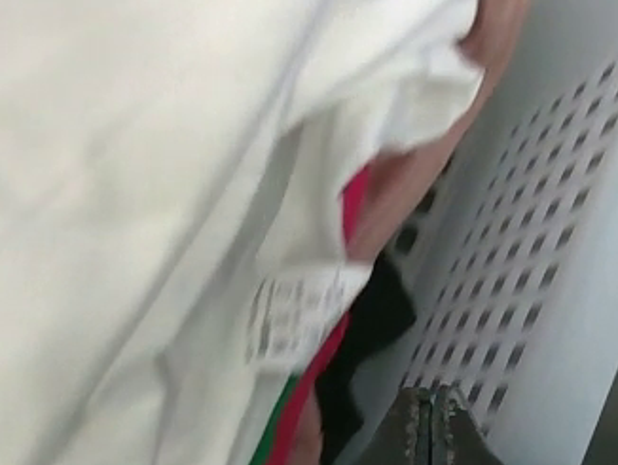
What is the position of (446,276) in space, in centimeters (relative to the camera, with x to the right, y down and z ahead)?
(4.5, 1.4, 24.0)

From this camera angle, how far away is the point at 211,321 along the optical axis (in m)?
0.160

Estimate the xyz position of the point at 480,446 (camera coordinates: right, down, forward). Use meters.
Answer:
(0.025, 0.031, 0.104)

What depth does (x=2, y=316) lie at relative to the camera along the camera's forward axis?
12.5 cm

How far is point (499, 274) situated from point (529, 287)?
2.4cm

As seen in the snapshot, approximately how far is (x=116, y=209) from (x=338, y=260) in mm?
59

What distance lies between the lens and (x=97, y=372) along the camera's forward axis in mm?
132

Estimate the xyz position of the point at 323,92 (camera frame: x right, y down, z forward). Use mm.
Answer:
(3, -27, 149)

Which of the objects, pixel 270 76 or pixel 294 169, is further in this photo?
pixel 294 169

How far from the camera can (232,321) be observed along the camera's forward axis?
0.534 ft

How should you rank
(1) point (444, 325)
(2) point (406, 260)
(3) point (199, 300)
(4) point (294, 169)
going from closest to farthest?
(3) point (199, 300), (4) point (294, 169), (1) point (444, 325), (2) point (406, 260)

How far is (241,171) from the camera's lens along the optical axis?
142mm

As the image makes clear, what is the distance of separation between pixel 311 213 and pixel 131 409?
0.060 metres

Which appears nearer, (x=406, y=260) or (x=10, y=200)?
(x=10, y=200)

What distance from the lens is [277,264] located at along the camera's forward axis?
0.572 feet

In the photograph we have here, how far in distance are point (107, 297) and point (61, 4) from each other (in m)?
0.047

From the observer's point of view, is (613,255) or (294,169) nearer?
(613,255)

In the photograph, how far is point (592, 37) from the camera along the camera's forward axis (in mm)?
208

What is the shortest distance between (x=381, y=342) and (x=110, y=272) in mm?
124

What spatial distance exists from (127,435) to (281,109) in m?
0.067

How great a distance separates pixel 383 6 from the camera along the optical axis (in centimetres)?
15.0

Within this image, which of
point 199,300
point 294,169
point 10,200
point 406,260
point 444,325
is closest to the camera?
point 10,200

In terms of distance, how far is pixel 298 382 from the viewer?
173 mm
